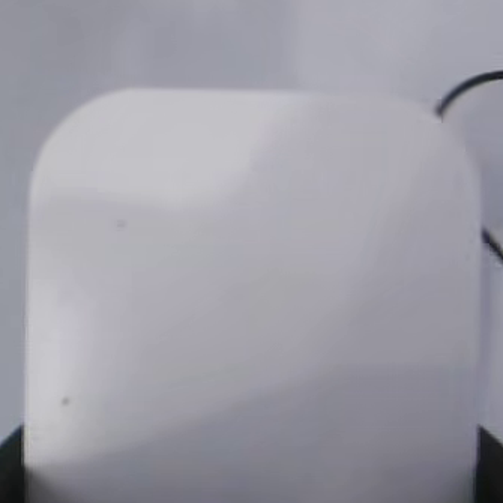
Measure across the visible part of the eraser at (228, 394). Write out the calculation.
Actual size ≈ 5.9 cm
Opposite edges: (26, 394), (475, 394)
Apparent size = 475 - 26 = 449 px
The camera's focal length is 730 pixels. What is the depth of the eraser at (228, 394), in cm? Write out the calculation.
Depth = focal length × actual size / apparent size = 730 × 5.9 / 449 = 9.6 cm
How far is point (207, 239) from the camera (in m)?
0.096
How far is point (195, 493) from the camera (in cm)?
9.7
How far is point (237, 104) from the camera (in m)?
0.095
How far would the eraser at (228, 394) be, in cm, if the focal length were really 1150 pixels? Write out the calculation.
Depth = focal length × actual size / apparent size = 1150 × 5.9 / 449 = 15.1 cm
